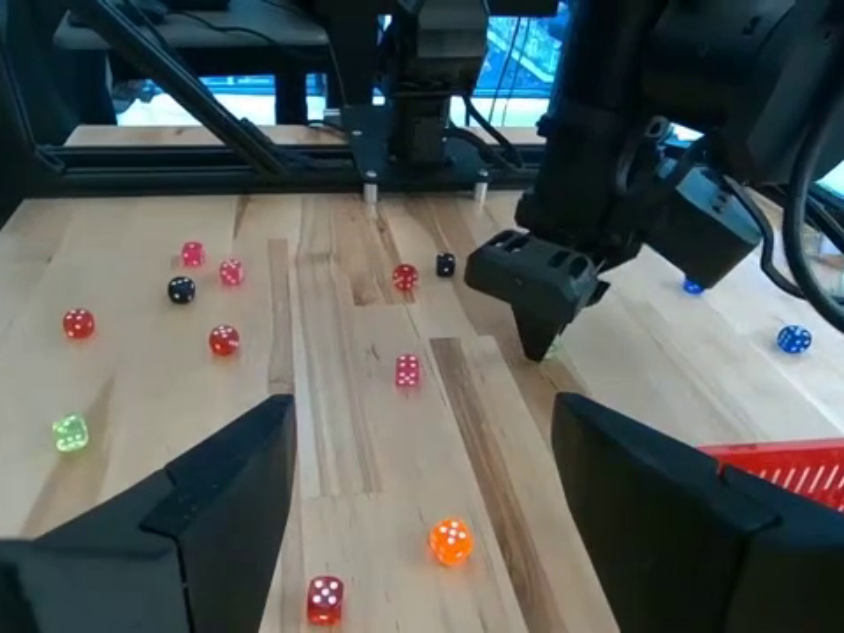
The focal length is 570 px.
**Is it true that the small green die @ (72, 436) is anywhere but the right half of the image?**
Yes.

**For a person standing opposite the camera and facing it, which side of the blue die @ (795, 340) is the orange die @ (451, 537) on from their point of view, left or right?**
Right.

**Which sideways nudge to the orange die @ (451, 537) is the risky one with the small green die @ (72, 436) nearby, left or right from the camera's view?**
Left.

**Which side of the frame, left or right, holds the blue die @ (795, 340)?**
Right.

